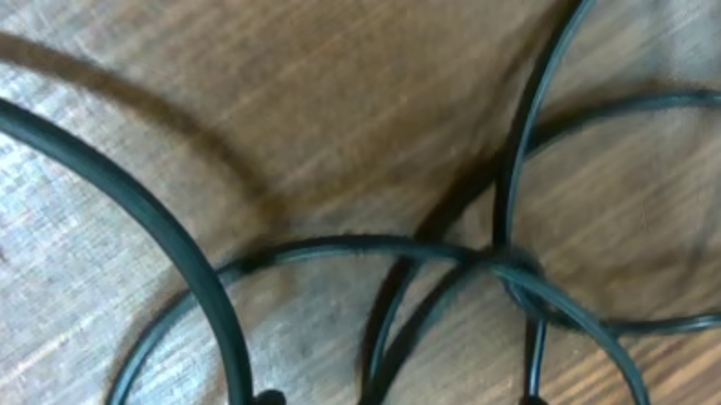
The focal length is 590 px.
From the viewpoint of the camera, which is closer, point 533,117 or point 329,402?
point 533,117

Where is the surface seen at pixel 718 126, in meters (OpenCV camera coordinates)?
(0.073, -0.016, 0.116)

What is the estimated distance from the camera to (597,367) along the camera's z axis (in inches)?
5.45

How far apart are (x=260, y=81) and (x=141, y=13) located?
0.019m

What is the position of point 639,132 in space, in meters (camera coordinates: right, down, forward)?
(0.055, -0.014, 0.113)

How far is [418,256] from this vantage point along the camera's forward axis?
10.9 cm

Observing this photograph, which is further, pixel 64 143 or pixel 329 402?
pixel 329 402

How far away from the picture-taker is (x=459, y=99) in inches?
4.04

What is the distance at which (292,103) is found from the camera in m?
0.098

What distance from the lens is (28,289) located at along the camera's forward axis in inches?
4.05

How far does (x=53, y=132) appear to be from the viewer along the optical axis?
0.281 ft

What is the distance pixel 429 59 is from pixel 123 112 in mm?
49

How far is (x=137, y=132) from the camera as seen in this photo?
3.75 inches

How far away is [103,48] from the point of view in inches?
3.51

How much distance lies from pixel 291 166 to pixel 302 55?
0.74 inches

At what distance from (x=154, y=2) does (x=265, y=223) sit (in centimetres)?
3.9

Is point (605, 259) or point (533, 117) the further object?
point (605, 259)

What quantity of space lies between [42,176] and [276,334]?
0.049 meters

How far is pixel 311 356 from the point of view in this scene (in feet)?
0.394

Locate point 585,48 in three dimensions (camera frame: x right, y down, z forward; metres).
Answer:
(0.040, -0.028, 0.103)
